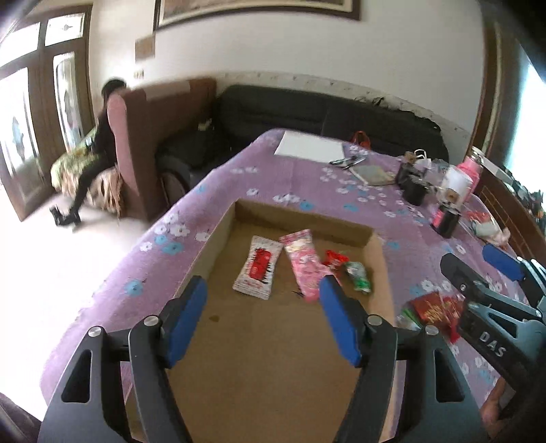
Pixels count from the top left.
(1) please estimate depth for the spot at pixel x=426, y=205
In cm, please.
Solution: 39.2cm
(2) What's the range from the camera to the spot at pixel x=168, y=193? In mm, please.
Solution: 1319mm
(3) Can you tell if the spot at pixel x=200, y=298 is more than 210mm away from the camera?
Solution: no
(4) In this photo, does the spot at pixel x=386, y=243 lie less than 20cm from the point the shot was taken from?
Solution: no
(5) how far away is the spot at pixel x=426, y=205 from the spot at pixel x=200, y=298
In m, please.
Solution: 0.520m
